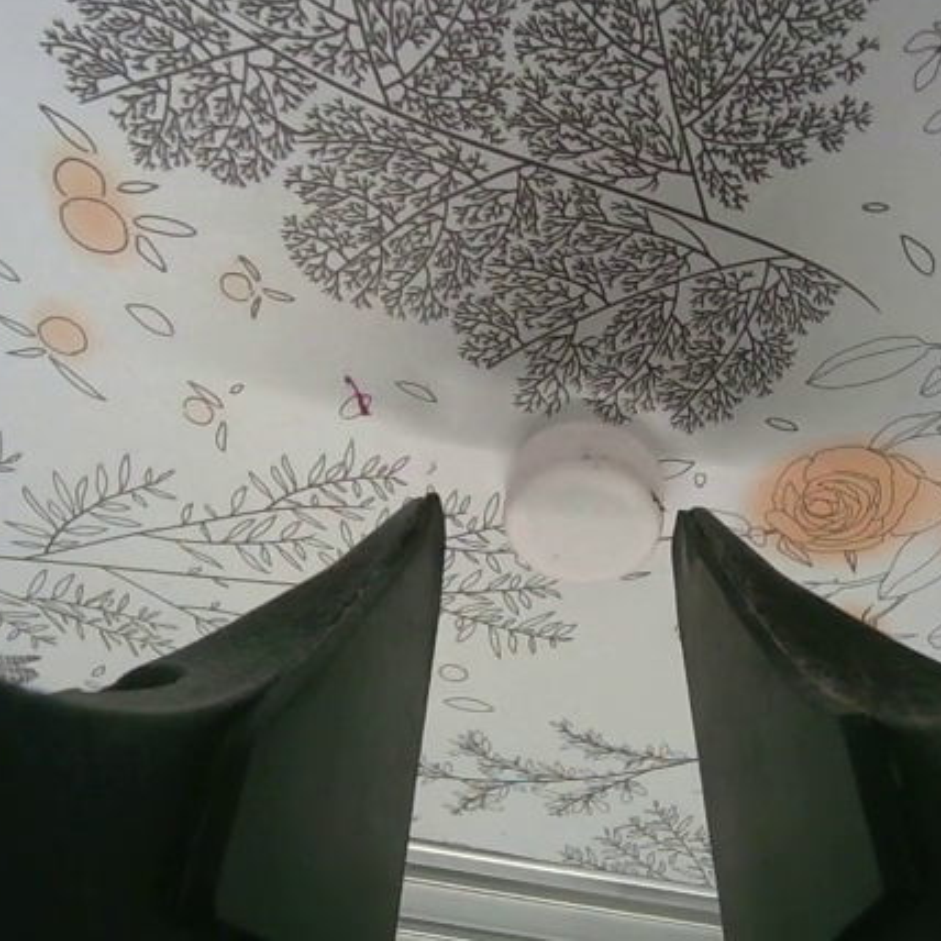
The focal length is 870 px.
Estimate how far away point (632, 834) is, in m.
0.229
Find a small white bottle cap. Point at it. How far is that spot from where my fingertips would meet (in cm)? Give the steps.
Where the fingertips would meet: pixel (557, 521), depth ≈ 14.9 cm
Small white bottle cap: pixel (585, 484), depth ≈ 14.5 cm
Forward = object depth − fingertip depth = 14.5 − 14.9 = -0.4 cm
Right of the fingertips ≈ 0.5 cm
Down from the fingertips ≈ -0.7 cm
Total distance = √(forward² + right² + down²) = √((-0.4)² + 0.5² + (-0.7)²) = 0.9 cm
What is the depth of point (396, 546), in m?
0.117
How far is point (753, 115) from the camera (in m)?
0.129
